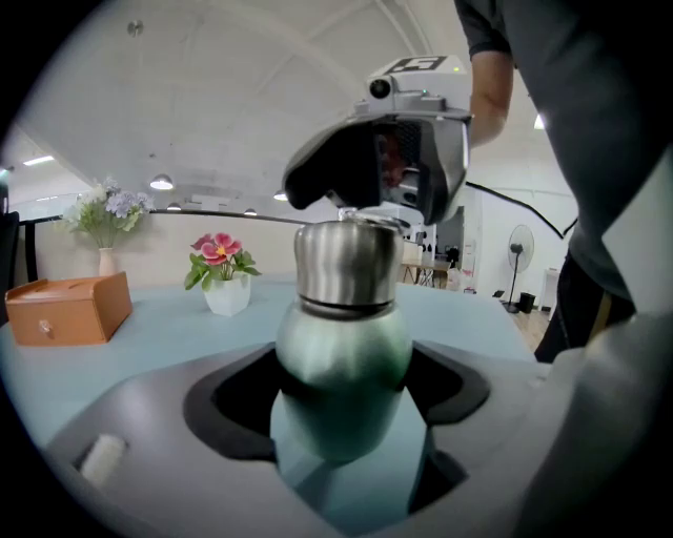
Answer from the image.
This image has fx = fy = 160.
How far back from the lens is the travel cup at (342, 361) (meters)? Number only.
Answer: 0.070
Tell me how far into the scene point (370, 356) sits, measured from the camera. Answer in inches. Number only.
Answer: 2.8
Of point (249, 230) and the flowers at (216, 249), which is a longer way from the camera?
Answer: point (249, 230)
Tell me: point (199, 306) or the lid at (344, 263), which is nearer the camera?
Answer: lid at (344, 263)
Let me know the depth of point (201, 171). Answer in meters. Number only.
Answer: 3.158
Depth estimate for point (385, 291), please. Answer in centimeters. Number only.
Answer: 7.9
